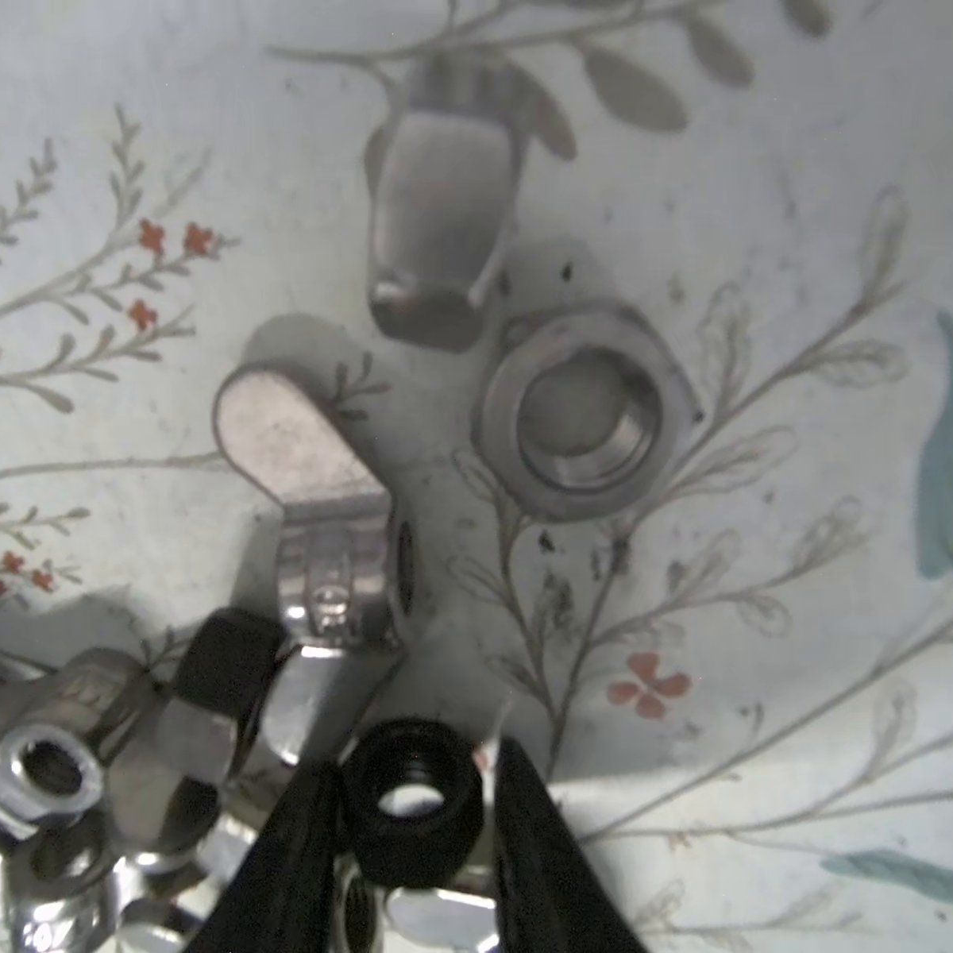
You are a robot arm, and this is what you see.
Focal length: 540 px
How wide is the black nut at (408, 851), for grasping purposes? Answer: Approx. 2.1 cm
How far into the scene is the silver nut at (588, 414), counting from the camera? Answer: Approx. 7.2 cm
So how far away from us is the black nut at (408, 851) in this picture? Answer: Approx. 7.9 cm
